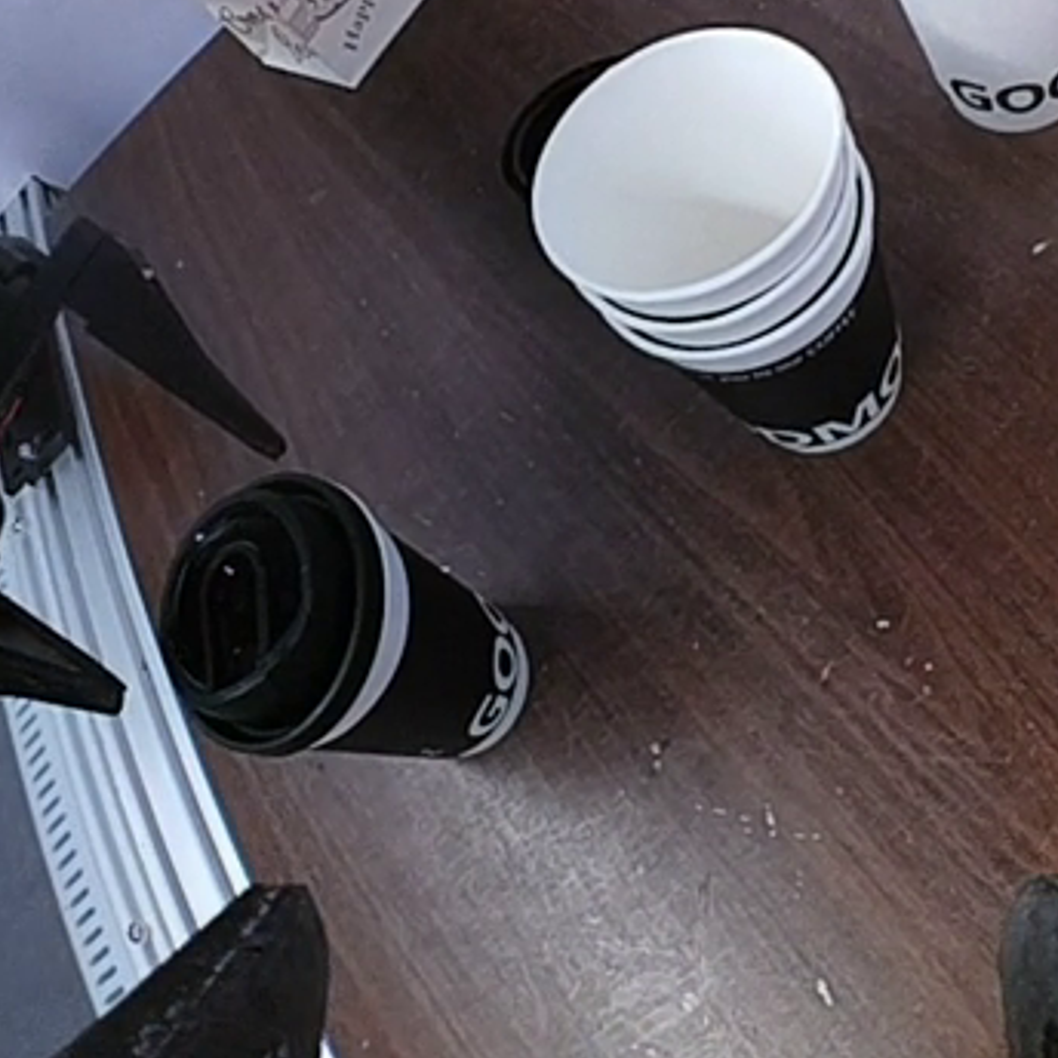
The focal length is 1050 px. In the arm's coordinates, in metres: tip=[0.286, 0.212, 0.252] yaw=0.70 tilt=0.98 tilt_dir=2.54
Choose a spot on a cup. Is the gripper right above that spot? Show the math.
Cup: at (312, 632)
Going straight down, the gripper lands at: (959, 915)
Gap right in the image ≈ -0.153 m
Gap up in the image ≈ 0.082 m
Image right, in the arm's axes = (cos(yaw), sin(yaw)) = (cos(0.70), sin(0.70)) = (0.765, 0.644)
Image up, in the arm's axes = (-sin(yaw), cos(yaw)) = (-0.644, 0.765)
Move = gap right × image right + gap up × image up = -0.153 × (0.765, 0.644) + 0.082 × (-0.644, 0.765) = (-0.170, -0.036) m
New position = tip + move = (0.286, 0.212) + (-0.170, -0.036) = (0.116, 0.176) m
Distance to move = √((-0.170)² + (-0.036)²) = 0.174 m
Lined up (within 0.02 m)? 0.174 ≥ 0.02, so no
